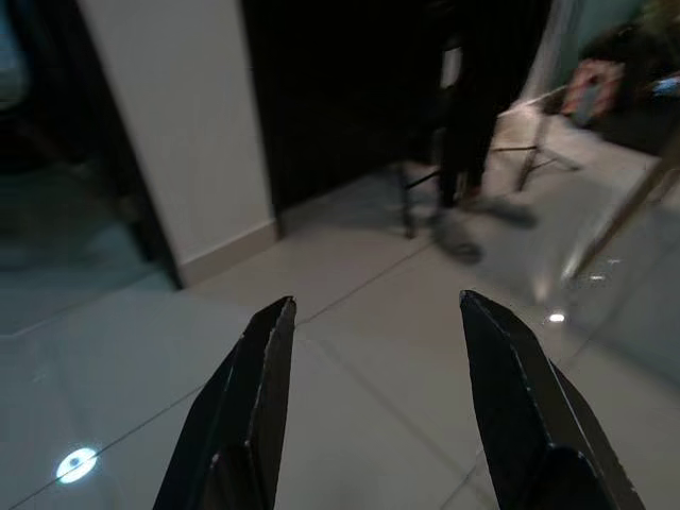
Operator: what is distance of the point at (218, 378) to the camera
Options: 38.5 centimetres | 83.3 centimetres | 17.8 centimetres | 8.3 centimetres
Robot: 8.3 centimetres
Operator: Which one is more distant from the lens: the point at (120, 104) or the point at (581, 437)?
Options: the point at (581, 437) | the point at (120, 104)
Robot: the point at (120, 104)
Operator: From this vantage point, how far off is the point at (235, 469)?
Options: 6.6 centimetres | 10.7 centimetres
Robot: 6.6 centimetres
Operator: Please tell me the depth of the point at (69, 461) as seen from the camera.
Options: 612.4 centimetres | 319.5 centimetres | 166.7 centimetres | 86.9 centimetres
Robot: 86.9 centimetres
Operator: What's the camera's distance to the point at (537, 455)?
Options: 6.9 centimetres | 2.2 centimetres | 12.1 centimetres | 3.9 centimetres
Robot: 6.9 centimetres
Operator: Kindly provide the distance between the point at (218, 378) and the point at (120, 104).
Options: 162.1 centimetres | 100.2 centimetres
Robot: 100.2 centimetres
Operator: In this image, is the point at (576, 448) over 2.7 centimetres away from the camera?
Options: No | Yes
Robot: Yes
